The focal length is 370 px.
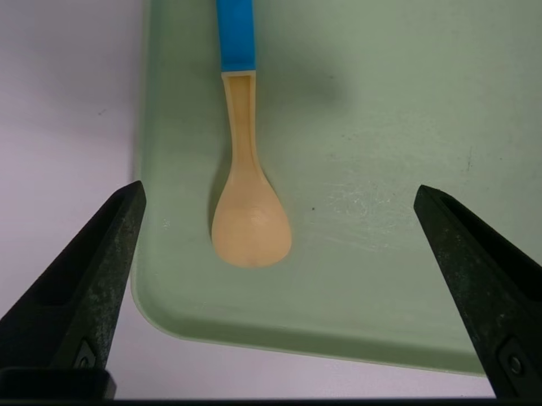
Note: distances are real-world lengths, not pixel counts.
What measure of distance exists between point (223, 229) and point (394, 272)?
0.331 ft

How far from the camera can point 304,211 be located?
7.58 inches

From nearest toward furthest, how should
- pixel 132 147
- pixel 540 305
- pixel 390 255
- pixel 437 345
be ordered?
pixel 540 305
pixel 132 147
pixel 390 255
pixel 437 345

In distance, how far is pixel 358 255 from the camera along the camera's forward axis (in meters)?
0.20

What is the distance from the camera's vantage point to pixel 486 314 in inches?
3.50

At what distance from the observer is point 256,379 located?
0.783ft

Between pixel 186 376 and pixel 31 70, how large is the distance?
199 mm

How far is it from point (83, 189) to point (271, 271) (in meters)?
0.11

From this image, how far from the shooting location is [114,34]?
0.16 metres

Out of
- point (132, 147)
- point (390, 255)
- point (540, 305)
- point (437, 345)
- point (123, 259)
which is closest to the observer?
point (540, 305)

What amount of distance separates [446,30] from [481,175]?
2.92 inches

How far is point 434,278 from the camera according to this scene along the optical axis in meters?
0.21

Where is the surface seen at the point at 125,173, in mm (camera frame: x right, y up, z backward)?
(-74, 15, -181)

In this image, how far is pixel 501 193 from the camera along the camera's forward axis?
0.642 feet

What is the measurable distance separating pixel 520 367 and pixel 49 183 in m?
0.20

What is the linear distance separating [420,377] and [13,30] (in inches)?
11.90

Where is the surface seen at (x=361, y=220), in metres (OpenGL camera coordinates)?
(0.048, -0.009, -0.197)

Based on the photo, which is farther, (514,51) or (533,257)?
(533,257)

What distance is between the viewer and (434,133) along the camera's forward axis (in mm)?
181

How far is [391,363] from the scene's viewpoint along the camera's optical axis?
227 millimetres

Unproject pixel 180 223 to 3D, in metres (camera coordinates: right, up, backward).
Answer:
(-0.048, -0.011, -0.190)

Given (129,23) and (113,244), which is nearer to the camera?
(113,244)
